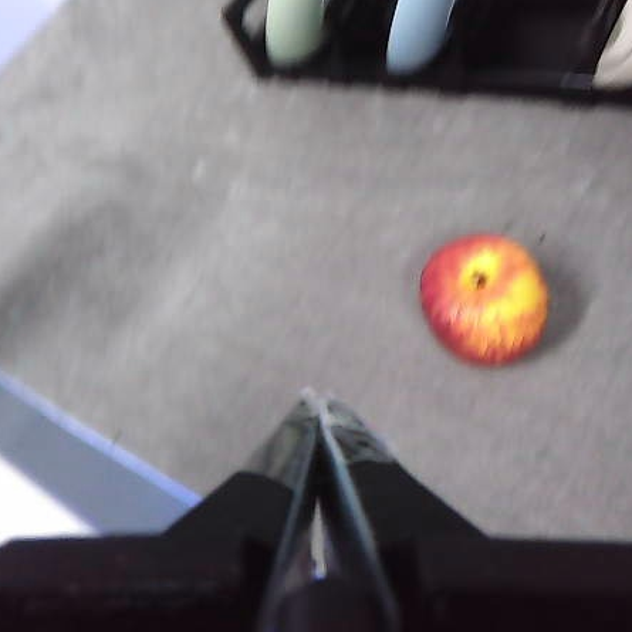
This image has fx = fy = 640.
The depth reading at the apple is thirty-five centimetres.
